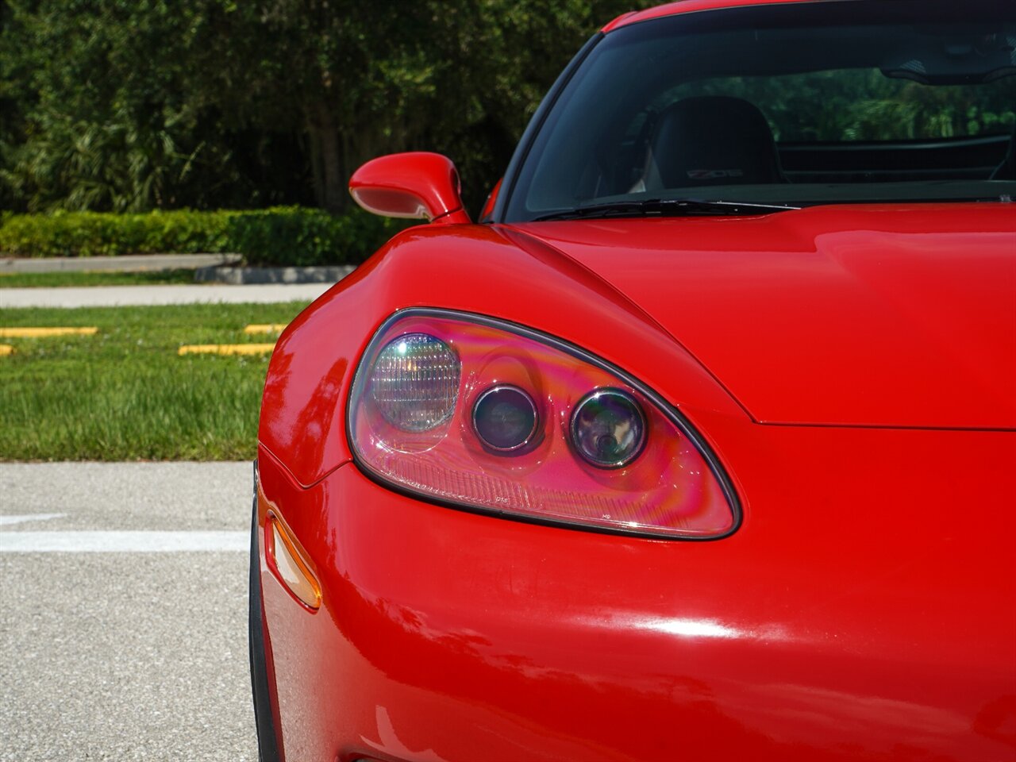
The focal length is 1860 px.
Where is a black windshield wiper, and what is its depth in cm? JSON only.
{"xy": [663, 209], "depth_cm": 318.1}
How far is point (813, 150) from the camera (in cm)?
445.7
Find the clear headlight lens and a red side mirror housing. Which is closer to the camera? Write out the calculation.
Clear headlight lens: at (529, 431), depth ≈ 253.3 cm
Red side mirror housing: at (410, 187), depth ≈ 359.2 cm
Compare the depths: 253.3 < 359.2
Closer: clear headlight lens
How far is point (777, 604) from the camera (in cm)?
231.9
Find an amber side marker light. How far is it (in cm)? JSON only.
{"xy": [292, 565], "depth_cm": 257.9}
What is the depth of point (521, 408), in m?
2.541
